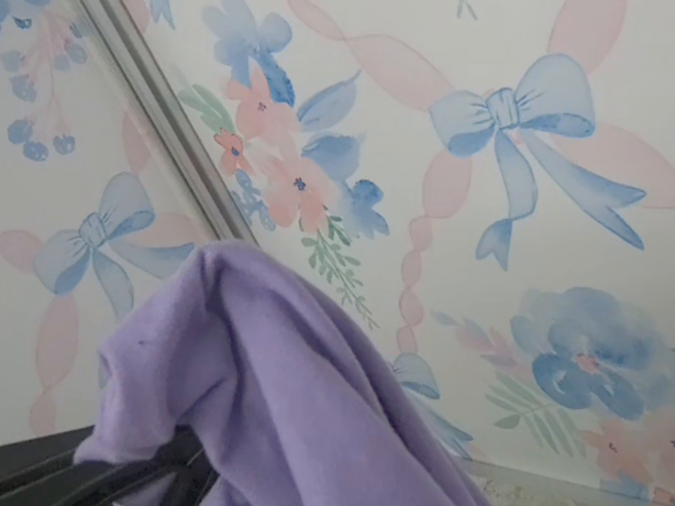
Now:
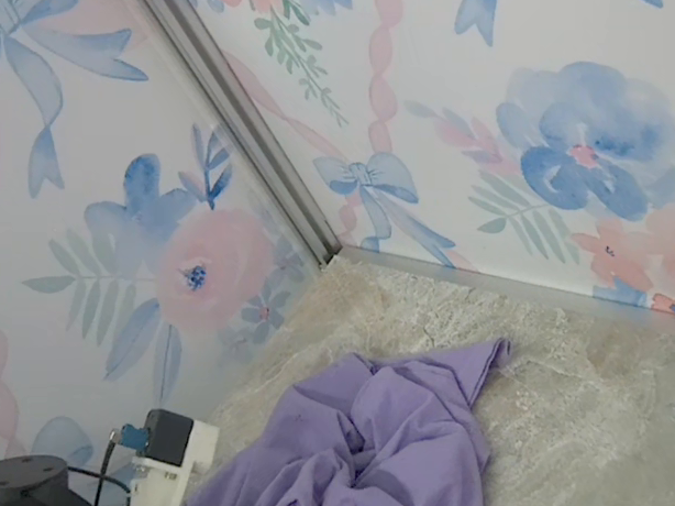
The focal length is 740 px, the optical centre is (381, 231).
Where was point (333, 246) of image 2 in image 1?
hidden
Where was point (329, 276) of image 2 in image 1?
hidden
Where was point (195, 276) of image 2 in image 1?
hidden
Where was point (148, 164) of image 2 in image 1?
hidden
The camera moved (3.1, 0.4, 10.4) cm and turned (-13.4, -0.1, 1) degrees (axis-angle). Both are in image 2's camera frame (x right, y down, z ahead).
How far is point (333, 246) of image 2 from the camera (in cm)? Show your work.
Match in image 1: hidden, so can't triangulate
Estimated depth ≈ 88.8 cm
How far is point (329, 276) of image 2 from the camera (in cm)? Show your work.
Match in image 1: hidden, so can't triangulate
Estimated depth ≈ 82.7 cm
